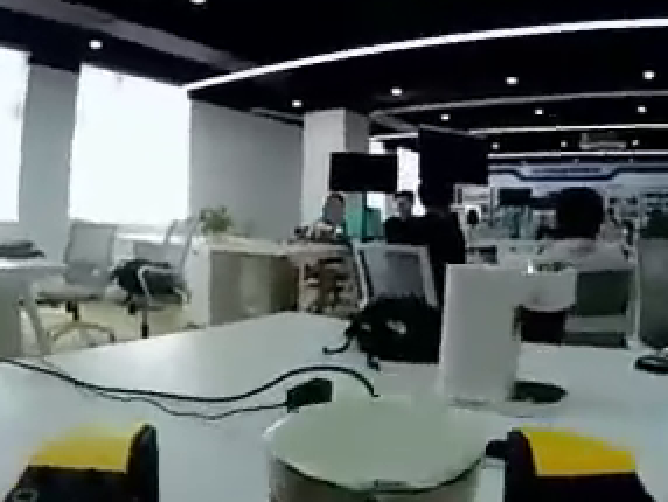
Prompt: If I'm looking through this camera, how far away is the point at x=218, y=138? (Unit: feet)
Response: 19 ft

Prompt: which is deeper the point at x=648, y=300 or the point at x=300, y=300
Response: the point at x=300, y=300

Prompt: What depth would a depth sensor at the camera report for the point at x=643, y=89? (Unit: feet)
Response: 15 ft

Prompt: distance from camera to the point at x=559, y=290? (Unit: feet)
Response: 2 ft

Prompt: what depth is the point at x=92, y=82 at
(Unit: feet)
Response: 16 ft

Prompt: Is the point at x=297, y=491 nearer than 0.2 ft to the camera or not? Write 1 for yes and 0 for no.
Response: 0

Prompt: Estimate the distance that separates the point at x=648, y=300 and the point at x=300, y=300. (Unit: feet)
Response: 10 ft

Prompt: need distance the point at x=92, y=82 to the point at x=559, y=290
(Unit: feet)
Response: 18 ft

